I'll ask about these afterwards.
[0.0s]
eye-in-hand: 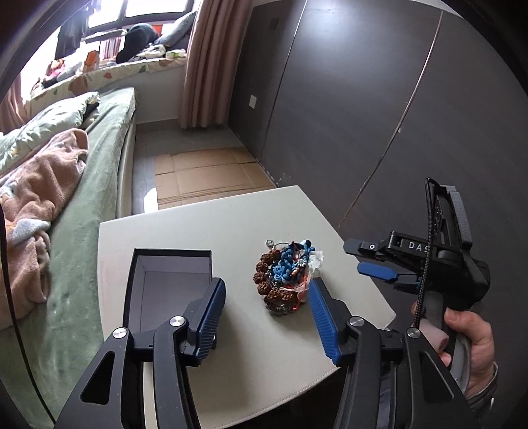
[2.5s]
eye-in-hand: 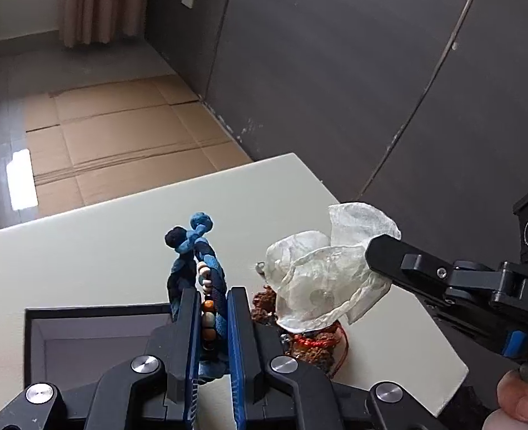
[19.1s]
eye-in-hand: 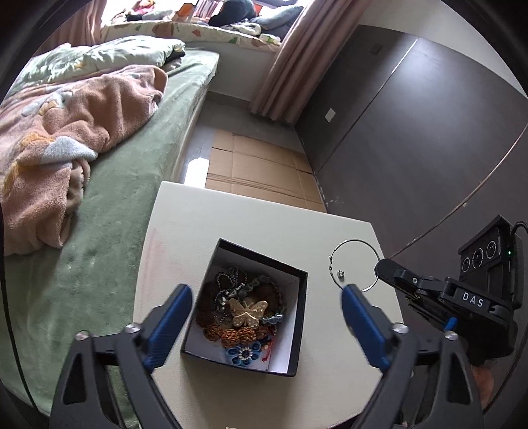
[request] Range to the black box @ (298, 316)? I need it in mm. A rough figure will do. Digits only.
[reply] 191
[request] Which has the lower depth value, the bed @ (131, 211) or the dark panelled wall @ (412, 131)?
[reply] bed
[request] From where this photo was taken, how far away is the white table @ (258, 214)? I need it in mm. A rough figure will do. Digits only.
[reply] 315
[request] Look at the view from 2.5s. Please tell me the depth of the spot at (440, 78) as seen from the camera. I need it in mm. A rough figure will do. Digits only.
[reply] 573
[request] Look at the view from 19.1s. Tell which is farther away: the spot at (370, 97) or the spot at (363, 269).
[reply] spot at (370, 97)
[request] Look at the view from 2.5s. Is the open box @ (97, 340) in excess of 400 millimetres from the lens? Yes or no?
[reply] no
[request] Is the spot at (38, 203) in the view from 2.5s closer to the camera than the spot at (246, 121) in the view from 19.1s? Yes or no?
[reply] yes
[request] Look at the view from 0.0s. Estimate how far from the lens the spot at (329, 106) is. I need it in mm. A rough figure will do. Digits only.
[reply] 709
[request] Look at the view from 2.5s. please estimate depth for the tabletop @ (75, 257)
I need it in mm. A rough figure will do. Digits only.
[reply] 273
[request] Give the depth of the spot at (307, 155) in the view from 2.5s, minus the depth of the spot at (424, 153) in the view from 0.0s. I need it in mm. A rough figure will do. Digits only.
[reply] 497
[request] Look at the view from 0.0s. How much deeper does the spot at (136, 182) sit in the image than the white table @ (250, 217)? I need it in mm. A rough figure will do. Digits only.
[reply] 605
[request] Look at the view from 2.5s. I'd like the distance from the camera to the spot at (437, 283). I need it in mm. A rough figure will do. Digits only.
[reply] 145
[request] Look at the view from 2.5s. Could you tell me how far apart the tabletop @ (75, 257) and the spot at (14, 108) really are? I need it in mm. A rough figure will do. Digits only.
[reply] 1100
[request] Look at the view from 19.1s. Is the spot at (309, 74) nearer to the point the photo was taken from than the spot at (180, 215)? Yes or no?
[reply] no
